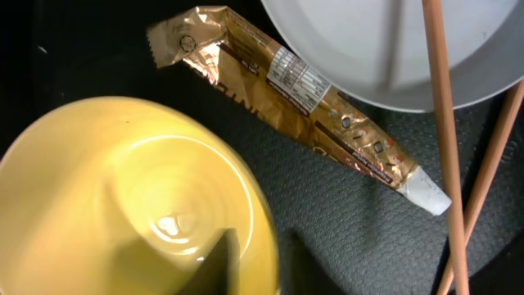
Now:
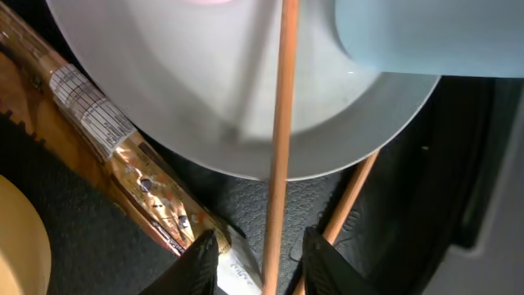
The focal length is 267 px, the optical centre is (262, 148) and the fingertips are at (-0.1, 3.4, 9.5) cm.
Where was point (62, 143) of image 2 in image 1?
[271, 110]
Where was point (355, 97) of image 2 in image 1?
[494, 29]
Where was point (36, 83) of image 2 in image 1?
[254, 68]
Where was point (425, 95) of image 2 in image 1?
out of view
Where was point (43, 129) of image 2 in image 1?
[257, 102]
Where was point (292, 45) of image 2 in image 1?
out of view
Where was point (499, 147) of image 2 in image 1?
out of view
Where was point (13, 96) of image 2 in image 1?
[235, 82]
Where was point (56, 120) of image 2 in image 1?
[266, 92]
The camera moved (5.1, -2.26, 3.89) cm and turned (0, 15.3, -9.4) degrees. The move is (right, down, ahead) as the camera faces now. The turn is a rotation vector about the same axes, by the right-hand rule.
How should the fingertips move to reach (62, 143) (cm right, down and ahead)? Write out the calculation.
Same point in image 1: (271, 110)
Lens distortion: small
Without the rotation = (271, 110) rotated by (0, -15.3, 9.4) degrees = (205, 105)
Shift in x = 205 − 62 = 143 px
Pixels from centre = 205 − 262 = -57 px
Depth = (focal length × move right − pixels from centre × move ahead) ÷ shift = (267 × 5.1 − (-57) × 3.89) ÷ 143 = (1361.7 − (-221.73)) ÷ 143 = 1583.43 ÷ 143 = 11.1 cm
Right of the camera = (x − centre x) × depth ÷ focal length = (62 − 262) × 11.1 ÷ 267 = -8.3 cm
Down from the camera = (y − centre y) × depth ÷ focal length = (143 − 148) × 11.1 ÷ 267 = -0.2 cm
From the fingertips = (right, down, depth) − fingertips = (-8.3, -0.2, 11.1) − (-0.1, 3.4, 9.5) = (-8.2, -3.6, 1.6) cm
Would closing now pinch that exact spot? no
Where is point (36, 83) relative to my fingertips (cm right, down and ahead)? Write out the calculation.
Same point in image 1: (254, 68)
Lens distortion: small
Without the rotation = (254, 68) rotated by (0, -15.3, 9.4) degrees = (195, 59)
Shift in x = 195 − 36 = 159 px
Pixels from centre = 195 − 262 = -67 px
Depth = (focal length × move right − pixels from centre × move ahead) ÷ shift = (267 × 5.1 − (-67) × 3.89) ÷ 159 = (1361.7 − (-260.63)) ÷ 159 = 1622.33 ÷ 159 = 10.2 cm
Right of the camera ≈ -8.8 cm
Down from the camera ≈ -2.5 cm
From the fingertips = (right, down, depth) − fingertips = (-8.8, -2.5, 10.2) − (-0.1, 3.4, 9.5) = (-8.7, -5.9, 0.7) cm
Would closing now pinch that exact spot? no
